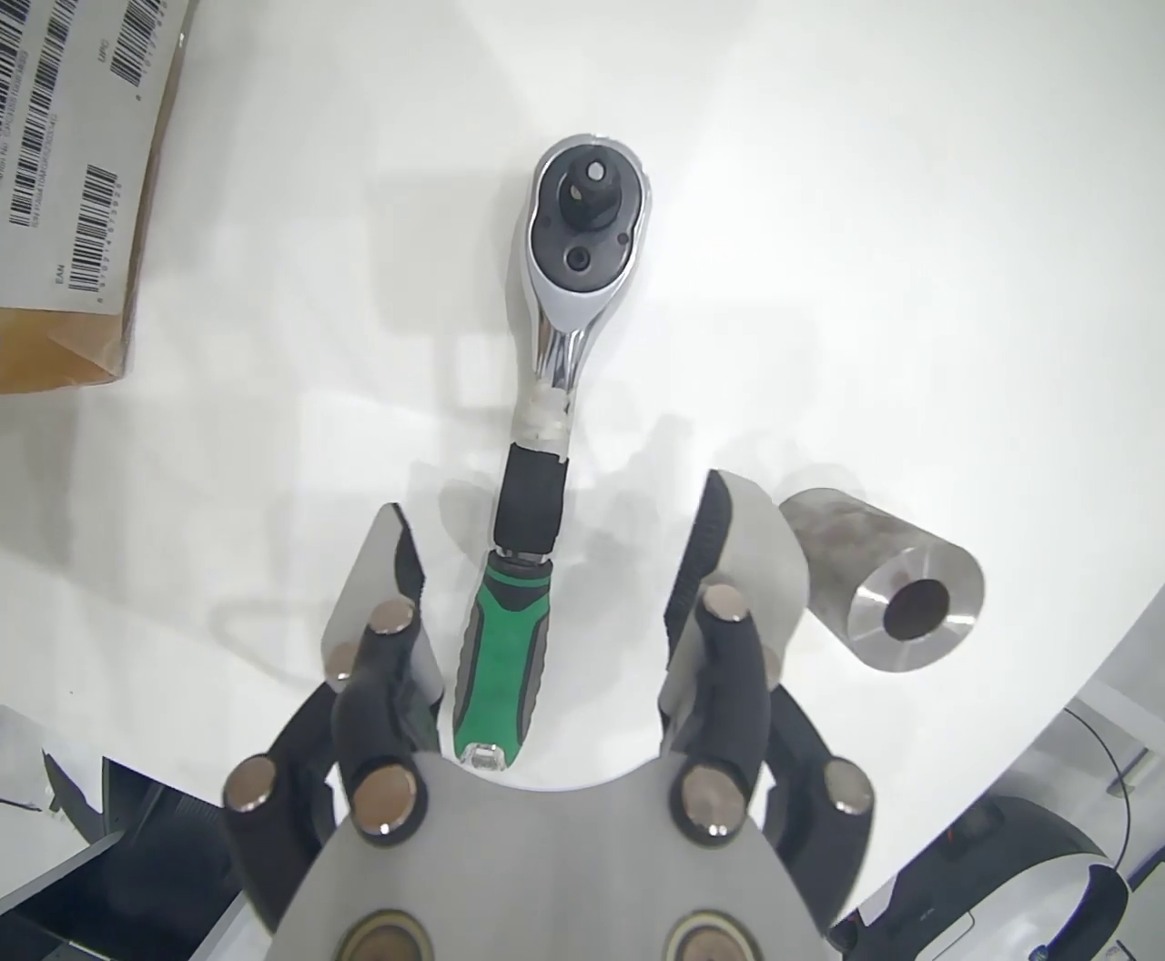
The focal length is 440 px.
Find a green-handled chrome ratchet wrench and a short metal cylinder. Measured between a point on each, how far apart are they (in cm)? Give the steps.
Green-handled chrome ratchet wrench: at (584, 225), depth ≈ 10.8 cm
Short metal cylinder: at (899, 591), depth ≈ 11.4 cm
Offset across the image ≈ 12.6 cm
Depth offset = 11.4 − 10.8 = 0.6 cm
Distance = √(offset across the image² + depth offset²) = √(12.6² + 0.6²) = 12.6 cm
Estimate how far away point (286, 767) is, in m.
0.07
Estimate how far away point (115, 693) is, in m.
0.17
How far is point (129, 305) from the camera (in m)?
0.13
